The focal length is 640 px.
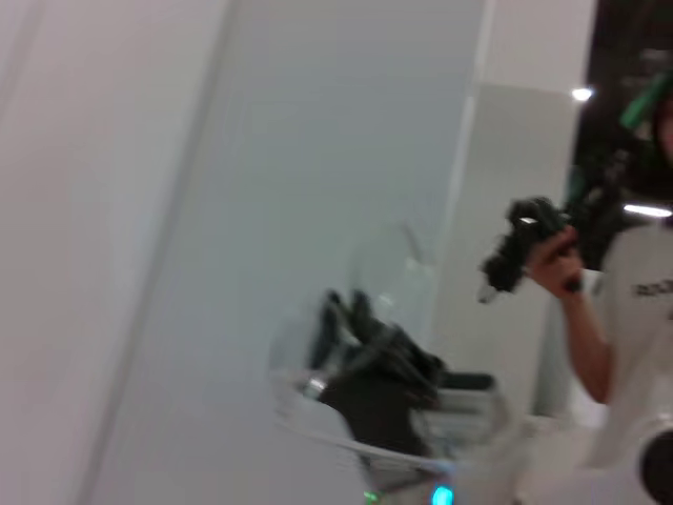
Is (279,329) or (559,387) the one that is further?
(559,387)

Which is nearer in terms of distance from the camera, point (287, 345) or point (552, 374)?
point (287, 345)

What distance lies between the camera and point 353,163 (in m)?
0.913

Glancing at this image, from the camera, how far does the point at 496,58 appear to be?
221.1 cm

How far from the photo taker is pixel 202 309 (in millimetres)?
872

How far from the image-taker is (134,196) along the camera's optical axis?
788 mm

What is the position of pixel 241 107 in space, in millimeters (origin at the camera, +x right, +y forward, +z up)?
(-129, 942, 217)

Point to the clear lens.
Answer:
(394, 268)

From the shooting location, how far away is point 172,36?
81.4 cm

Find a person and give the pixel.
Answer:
(620,305)

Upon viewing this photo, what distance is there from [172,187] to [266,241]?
15.0 cm

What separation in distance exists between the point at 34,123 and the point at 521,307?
1.702 meters

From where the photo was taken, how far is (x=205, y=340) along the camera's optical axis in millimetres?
862

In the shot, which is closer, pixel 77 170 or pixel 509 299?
pixel 77 170

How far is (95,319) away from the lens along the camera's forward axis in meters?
0.752

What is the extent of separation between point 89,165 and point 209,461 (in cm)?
39.8

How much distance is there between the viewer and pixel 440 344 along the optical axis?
2010mm

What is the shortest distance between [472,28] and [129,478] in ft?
2.587

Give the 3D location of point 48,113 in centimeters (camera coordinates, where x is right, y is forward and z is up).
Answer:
(-26.0, 59.9, 13.2)
